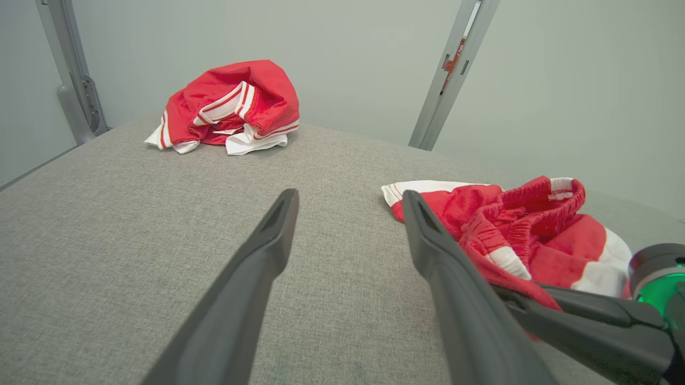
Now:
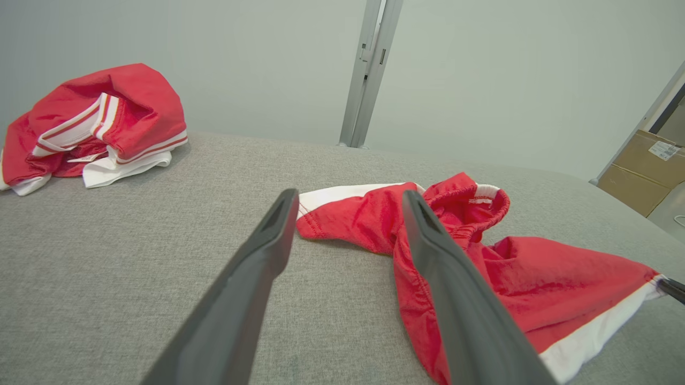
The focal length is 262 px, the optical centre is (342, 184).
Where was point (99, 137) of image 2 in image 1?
[241, 116]
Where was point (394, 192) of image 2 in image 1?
[481, 191]
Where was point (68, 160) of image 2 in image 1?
[213, 131]
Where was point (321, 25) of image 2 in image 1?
[409, 35]
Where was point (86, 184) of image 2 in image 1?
[228, 151]
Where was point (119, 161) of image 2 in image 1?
[255, 137]
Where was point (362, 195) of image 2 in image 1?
[449, 190]
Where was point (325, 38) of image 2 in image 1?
[411, 46]
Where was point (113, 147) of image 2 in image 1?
[251, 125]
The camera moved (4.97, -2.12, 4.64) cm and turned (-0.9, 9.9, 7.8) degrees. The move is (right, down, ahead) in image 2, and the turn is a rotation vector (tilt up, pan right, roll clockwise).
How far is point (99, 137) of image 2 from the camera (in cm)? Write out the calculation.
Same point in image 1: (241, 116)
Lens distortion: too large to triangulate
Estimated depth ≈ 24.6 cm
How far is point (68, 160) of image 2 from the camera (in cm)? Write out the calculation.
Same point in image 1: (213, 131)
Lens distortion: too large to triangulate
Estimated depth ≈ 25.0 cm
